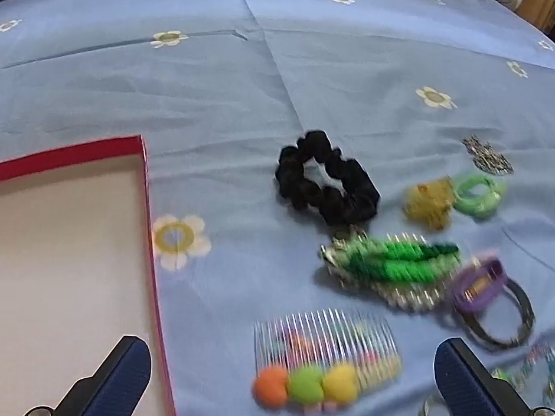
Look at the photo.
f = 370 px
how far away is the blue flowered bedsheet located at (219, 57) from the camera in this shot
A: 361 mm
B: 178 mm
A
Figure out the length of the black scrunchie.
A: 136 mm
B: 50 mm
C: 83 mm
C
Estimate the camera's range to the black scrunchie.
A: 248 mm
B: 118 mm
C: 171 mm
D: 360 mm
A
